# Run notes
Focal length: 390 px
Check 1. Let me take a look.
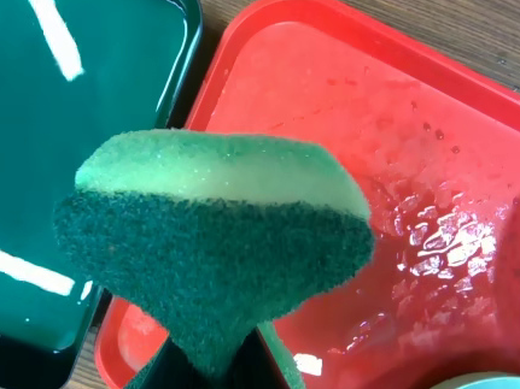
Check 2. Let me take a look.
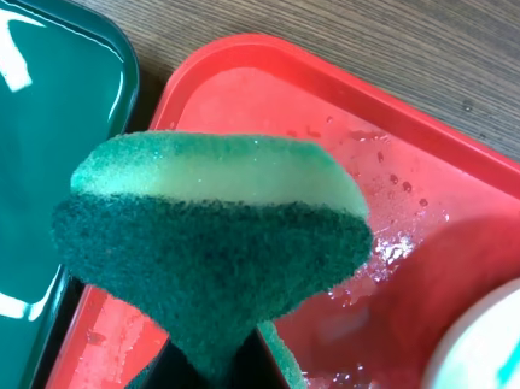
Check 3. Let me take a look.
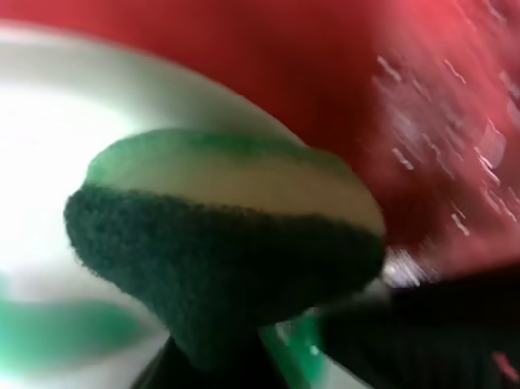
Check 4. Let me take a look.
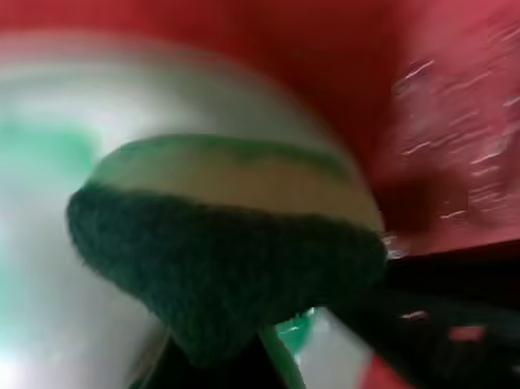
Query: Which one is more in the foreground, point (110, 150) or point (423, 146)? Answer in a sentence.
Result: Of the two, point (110, 150) and point (423, 146), the one nearest the camera is point (110, 150).
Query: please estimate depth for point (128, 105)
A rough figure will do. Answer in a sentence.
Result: From the viewpoint of this photo, point (128, 105) is 10 centimeters away.
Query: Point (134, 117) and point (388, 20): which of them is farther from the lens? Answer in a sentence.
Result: Of point (134, 117) and point (388, 20), the more distant from the viewpoint is point (388, 20).
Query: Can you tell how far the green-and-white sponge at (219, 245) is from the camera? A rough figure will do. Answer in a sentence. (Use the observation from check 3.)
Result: The green-and-white sponge at (219, 245) sits 7 centimeters from the camera.
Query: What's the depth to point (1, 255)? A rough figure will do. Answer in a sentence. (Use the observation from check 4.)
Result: The camera depth at point (1, 255) is 10 centimeters.
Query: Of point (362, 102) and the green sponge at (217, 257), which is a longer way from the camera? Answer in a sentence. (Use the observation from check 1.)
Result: Comparing how far point (362, 102) and the green sponge at (217, 257) are from the camera, the farther is point (362, 102).
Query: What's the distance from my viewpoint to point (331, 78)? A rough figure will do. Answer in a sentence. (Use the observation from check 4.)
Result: The distance from the camera to point (331, 78) comes out to 12 centimeters.
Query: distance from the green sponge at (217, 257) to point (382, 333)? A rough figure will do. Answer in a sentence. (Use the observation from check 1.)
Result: Point (382, 333) lies at a distance from the green sponge at (217, 257) of about 27 centimeters.
